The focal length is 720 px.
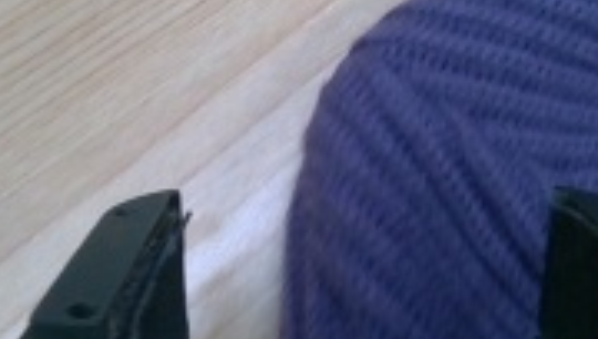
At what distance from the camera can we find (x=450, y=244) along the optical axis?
11.3 centimetres

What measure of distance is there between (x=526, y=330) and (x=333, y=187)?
0.048m

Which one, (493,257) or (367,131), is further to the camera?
(367,131)

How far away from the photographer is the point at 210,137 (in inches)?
5.76

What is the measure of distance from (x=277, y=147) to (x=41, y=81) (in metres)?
0.050

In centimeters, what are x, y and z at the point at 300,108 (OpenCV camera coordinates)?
(0.0, -1.2, 14.9)

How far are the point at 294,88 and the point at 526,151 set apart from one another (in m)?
0.051

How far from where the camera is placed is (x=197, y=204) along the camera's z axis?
14.3 cm

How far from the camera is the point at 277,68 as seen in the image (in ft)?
0.494

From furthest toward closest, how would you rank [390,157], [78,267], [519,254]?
[390,157], [519,254], [78,267]

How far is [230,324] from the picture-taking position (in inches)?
5.40

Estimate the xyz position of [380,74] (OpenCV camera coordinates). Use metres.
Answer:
(0.016, -0.018, 0.142)

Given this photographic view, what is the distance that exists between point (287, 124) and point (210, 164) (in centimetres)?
1.8

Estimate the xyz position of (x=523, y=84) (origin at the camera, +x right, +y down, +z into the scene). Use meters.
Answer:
(0.041, -0.015, 0.133)

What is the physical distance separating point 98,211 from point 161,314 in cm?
6.1

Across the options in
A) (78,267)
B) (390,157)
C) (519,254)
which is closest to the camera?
(78,267)

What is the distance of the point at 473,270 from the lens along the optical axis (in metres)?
0.110

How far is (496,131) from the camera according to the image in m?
0.122

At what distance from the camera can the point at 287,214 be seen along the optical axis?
0.469 feet

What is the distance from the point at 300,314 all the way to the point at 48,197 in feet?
0.181

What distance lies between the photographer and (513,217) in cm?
11.1

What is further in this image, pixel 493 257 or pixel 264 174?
pixel 264 174
